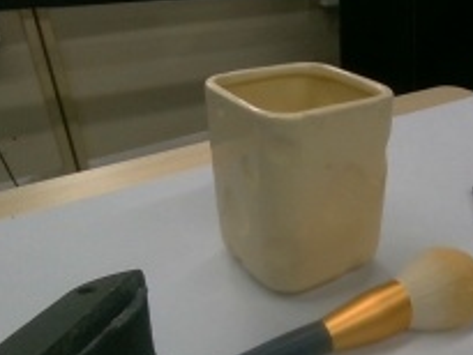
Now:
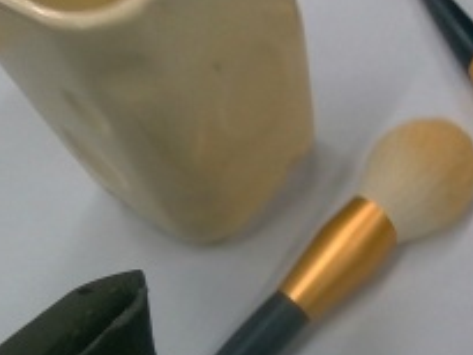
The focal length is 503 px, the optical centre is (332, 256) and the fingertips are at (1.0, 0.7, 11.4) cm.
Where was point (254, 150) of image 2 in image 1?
[332, 235]
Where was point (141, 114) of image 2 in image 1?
[279, 174]
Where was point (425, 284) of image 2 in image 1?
out of view
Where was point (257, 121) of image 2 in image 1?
[339, 214]
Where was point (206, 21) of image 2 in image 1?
[331, 139]
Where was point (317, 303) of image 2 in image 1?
[343, 336]
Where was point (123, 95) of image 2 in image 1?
[274, 159]
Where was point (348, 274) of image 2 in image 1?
[371, 325]
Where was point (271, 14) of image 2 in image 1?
[369, 152]
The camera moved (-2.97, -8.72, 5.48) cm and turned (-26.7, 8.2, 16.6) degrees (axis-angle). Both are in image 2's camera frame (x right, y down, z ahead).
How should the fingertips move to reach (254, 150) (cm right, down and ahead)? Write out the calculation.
Same point in image 1: (332, 235)
Lens distortion: small
With the camera's turn undone = (332, 235) rotated by (26.7, -8.2, -16.6) degrees = (209, -10)
Shift in y = -10 - 150 = -160 px
Pixels from centre = -10 - 256 = -266 px
Depth = (focal length * move down - pixels from centre * move ahead) / shift = (503 * (-8.72) - (-266) * 5.48) / (-160) = (-4386.16 - (-1457.68)) / (-160) = -2928.48 / (-160) = 18.3 cm
Right of the camera = (x - centre x) * depth / focal length = (254 - 332) * 18.3 / 503 = -2.8 cm
Down from the camera = (y - centre y) * depth / focal length = (150 - 256) * 18.3 / 503 = -3.9 cm
From the fingertips = (right, down, depth) - fingertips = (-2.8, -3.9, 18.3) - (1.0, 0.7, 11.4) = (-3.8, -4.6, 6.9) cm
Would closing now pinch that exact spot? no
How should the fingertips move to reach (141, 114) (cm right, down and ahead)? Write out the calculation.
Same point in image 1: (279, 174)
Lens distortion: small
With the camera's turn undone = (279, 174) rotated by (26.7, -8.2, -16.6) degrees = (118, -75)
Shift in y = -75 - 114 = -189 px
Pixels from centre = -75 - 256 = -331 px
Depth = (focal length * move down - pixels from centre * move ahead) / shift = (503 * (-8.72) - (-331) * 5.48) / (-189) = (-4386.16 - (-1813.88)) / (-189) = -2572.28 / (-189) = 13.6 cm
Right of the camera = (x - centre x) * depth / focal length = (141 - 332) * 13.6 / 503 = -5.2 cm
Down from the camera = (y - centre y) * depth / focal length = (114 - 256) * 13.6 / 503 = -3.8 cm
From the fingertips = (right, down, depth) - fingertips = (-5.2, -3.8, 13.6) - (1.0, 0.7, 11.4) = (-6.2, -4.5, 2.2) cm
Would closing now pinch that exact spot? no
